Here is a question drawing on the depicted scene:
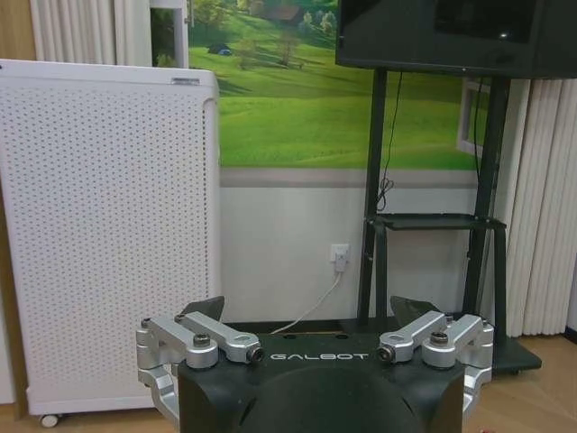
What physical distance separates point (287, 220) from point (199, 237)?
2.031ft

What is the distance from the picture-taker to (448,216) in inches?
62.43

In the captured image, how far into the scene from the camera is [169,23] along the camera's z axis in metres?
1.36

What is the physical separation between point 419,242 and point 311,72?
91.2cm

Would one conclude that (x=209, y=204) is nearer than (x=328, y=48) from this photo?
Yes

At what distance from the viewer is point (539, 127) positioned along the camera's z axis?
1.48m

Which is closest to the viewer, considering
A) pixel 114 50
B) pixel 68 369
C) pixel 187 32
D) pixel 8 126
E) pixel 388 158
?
pixel 8 126

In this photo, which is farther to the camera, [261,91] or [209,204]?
[261,91]

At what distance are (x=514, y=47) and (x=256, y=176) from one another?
3.579 feet

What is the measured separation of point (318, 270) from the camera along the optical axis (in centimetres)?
165.0

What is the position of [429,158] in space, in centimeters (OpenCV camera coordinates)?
(62.5, -28.9, 159.8)

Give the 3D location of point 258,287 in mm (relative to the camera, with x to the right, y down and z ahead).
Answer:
(-150, 298, 1634)

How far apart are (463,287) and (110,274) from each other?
5.180ft

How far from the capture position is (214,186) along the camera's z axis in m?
1.02

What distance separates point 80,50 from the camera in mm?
1196

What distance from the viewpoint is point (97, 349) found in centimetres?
104.7

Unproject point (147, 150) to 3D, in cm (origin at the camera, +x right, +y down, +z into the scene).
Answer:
(-38.5, -19.4, 94.8)

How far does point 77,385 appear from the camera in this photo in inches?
41.98

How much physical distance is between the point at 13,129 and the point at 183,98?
43.7 centimetres

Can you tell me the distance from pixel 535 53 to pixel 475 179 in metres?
0.55

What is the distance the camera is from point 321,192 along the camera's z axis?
1.57 m

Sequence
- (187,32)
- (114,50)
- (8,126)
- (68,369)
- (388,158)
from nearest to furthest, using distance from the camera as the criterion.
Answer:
(8,126)
(68,369)
(114,50)
(187,32)
(388,158)
